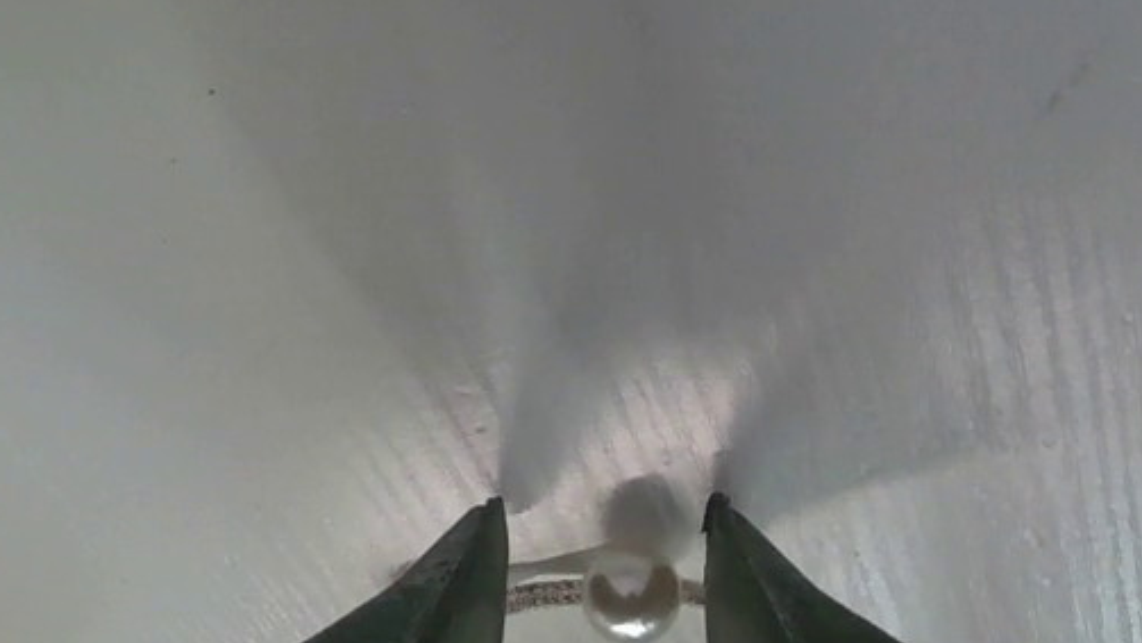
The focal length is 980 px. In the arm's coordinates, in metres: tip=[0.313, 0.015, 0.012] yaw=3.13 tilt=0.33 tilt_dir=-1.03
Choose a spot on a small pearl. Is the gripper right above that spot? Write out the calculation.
Small pearl: pixel (630, 598)
Spot straight below the gripper: (607, 511)
Offset right in the image ≈ 0.004 m
Offset up in the image ≈ -0.017 m
Image right, in the arm's axes = (cos(yaw), sin(yaw)) = (cos(3.13), sin(3.13)) = (-1.000, 0.012)
Image up, in the arm's axes = (-sin(yaw), cos(yaw)) = (-0.012, -1.000)
Move = offset right * image right + offset up * image up = 0.004 * (-1.000, 0.012) + (-0.017) * (-0.012, -1.000) = (-0.004, 0.017) m
New position = tip + move = (0.313, 0.015) + (-0.004, 0.017) = (0.309, 0.032) m
Distance to move = sqrt((-0.004)^2 + 0.017^2) = 0.017 m
Lined up (within 0.02 m)? 0.017 < 0.02, so yes
